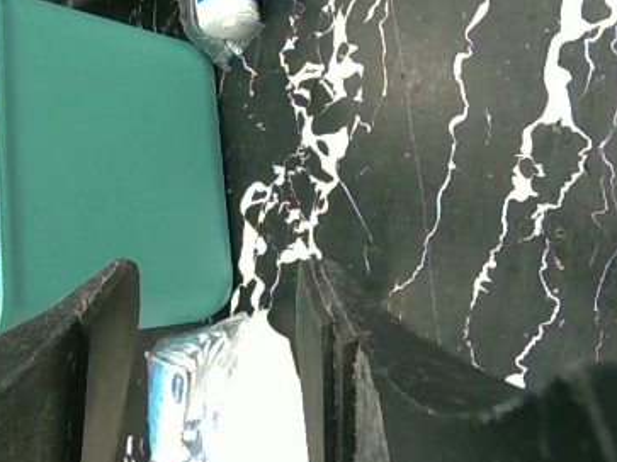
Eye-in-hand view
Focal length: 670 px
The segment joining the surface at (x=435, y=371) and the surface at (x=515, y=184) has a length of 0.17m.
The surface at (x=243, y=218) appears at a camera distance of 0.34m.
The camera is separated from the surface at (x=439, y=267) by 0.26m.
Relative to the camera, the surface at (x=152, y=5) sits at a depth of 0.39m.
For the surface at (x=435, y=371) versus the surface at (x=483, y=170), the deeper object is the surface at (x=483, y=170).
